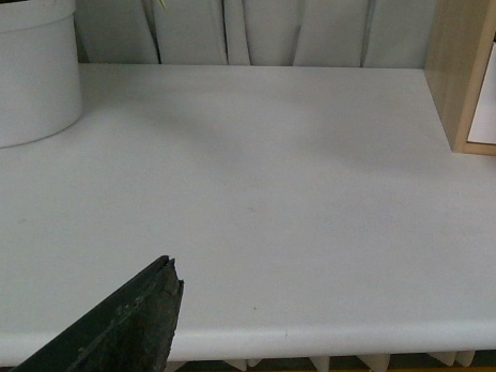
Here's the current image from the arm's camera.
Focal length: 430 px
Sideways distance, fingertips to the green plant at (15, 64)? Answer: left by 27.7 centimeters
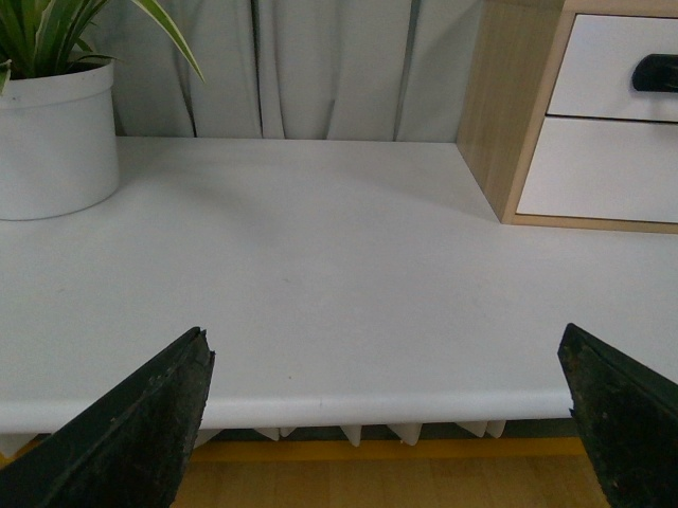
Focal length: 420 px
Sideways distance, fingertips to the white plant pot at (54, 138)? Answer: left by 27.4 centimeters
